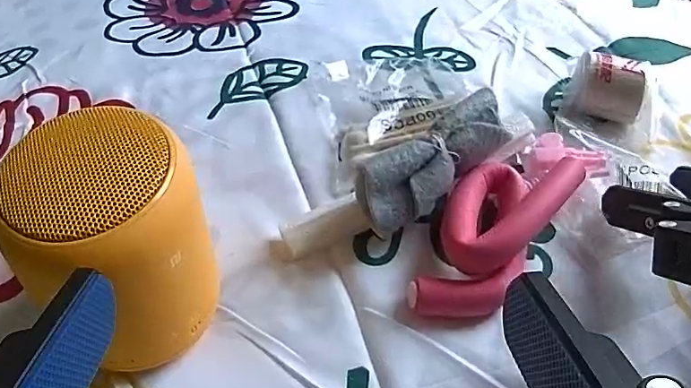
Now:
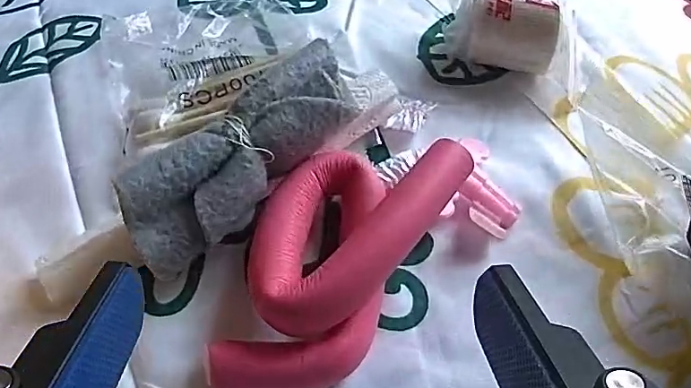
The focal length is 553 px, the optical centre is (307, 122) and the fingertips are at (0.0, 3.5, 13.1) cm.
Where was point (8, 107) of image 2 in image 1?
[236, 122]
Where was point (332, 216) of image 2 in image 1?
[490, 206]
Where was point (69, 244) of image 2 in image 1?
[305, 216]
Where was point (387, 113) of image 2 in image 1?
[525, 143]
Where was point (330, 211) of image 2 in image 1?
[489, 203]
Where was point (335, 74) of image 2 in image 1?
[497, 111]
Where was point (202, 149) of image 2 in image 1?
[418, 149]
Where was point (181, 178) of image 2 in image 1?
[404, 166]
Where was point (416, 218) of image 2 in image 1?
[548, 207]
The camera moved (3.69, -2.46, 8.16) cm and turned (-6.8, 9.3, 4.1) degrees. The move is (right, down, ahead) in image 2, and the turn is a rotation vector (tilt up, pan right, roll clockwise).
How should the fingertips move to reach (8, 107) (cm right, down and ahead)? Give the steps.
In image 1: (236, 122)
Lens distortion: too large to triangulate
Depth by eye ≈ 20.6 cm
Right of the camera ≈ -12.4 cm
Down from the camera ≈ -0.6 cm
Offset = (right, down, depth) - fingertips = (-12.4, -0.6, 20.6) - (0.0, 3.5, 13.1) = (-12.4, -4.1, 7.5) cm
Would the fingertips close on that exact spot? no
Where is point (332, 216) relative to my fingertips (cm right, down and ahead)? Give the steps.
In image 1: (490, 206)
Lens distortion: small
With the camera's turn undone = (490, 206) rotated by (6.8, -9.3, -4.1) degrees = (396, 128)
Parallax in y = 128 - 216 = -88 px
Pixels from centre = 128 - 122 = 6 px
Depth = (focal length × move down - pixels from centre × move ahead) / parallax = (553 × (-2.46) - 6 × 8.16) / (-88) = (-1360.38 - 48.96) / (-88) = -1409.34 / (-88) = 16.0 cm
Right of the camera = (x - centre x) × depth / focal length = (332 - 307) × 16.0 / 553 = 0.7 cm
Down from the camera = (y - centre y) × depth / focal length = (216 - 122) × 16.0 / 553 = 2.7 cm
Offset = (right, down, depth) - fingertips = (0.7, 2.7, 16.0) - (0.0, 3.5, 13.1) = (0.7, -0.8, 2.9) cm
Would the fingertips close on that exact spot? no
